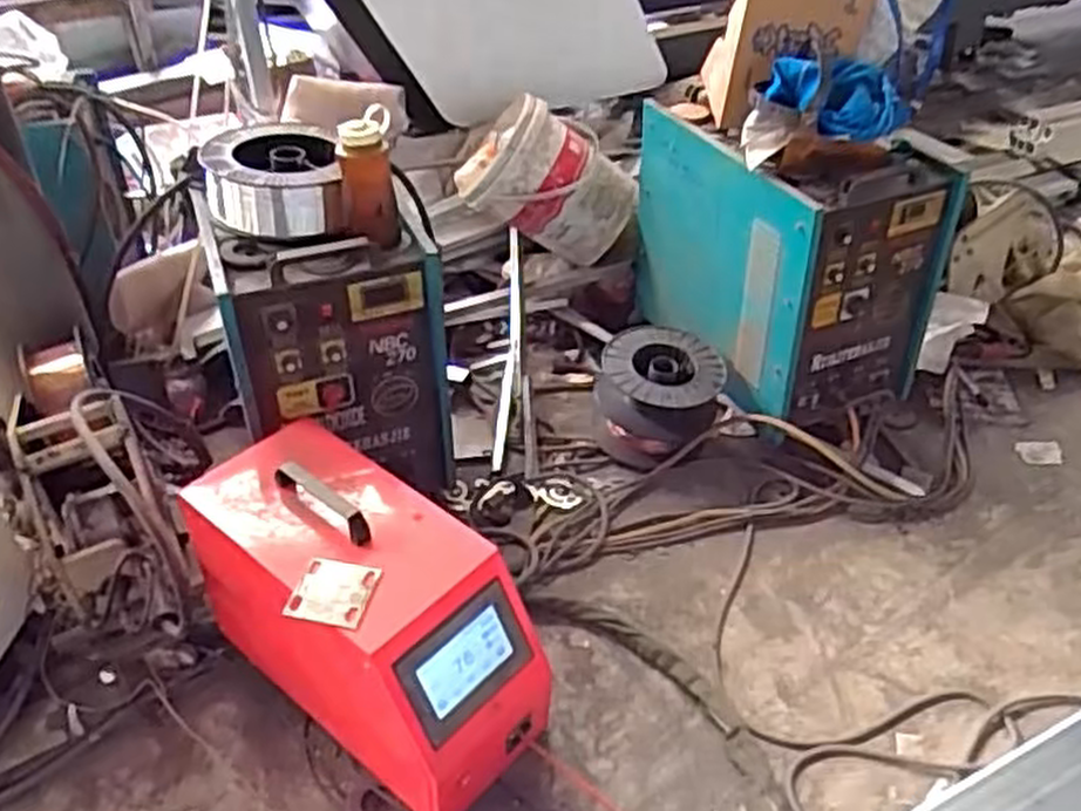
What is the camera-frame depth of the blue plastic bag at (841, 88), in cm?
167.9
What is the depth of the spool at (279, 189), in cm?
164.3
